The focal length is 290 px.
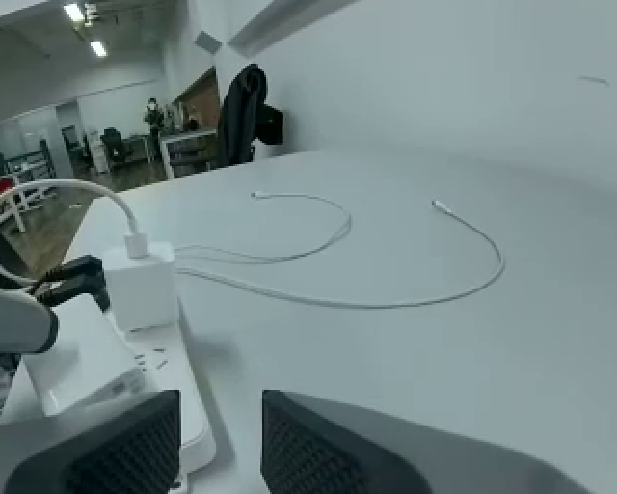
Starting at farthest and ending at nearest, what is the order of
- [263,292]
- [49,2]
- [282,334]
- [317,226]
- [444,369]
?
1. [49,2]
2. [317,226]
3. [263,292]
4. [282,334]
5. [444,369]

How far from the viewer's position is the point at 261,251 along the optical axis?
34.7 cm

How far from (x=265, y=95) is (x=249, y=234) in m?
1.560

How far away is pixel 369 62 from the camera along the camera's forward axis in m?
1.159

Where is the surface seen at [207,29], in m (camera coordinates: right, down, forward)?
(-0.729, -1.802, 1.948)

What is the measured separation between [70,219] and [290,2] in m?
3.447

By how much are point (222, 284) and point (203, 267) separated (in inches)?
1.91

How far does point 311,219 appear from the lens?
1.422 feet

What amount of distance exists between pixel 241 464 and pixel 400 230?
1.076ft

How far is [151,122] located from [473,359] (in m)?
5.390

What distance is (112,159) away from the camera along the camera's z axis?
4.215 metres

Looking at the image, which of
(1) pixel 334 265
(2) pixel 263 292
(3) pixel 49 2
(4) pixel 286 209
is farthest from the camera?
(3) pixel 49 2

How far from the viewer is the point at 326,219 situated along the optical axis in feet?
1.424

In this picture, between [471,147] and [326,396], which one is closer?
[326,396]

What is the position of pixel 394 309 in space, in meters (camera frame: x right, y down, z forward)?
(0.074, 0.052, 0.248)

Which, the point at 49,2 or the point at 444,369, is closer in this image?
the point at 444,369

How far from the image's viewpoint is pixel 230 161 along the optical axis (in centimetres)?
163.5

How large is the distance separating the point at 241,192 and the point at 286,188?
94 millimetres

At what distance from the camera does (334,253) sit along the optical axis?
1.104 ft

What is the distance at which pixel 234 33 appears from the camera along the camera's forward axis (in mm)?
1854

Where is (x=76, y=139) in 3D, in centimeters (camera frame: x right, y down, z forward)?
(-405.8, -201.4, 391.8)

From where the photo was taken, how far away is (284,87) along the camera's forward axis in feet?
6.027
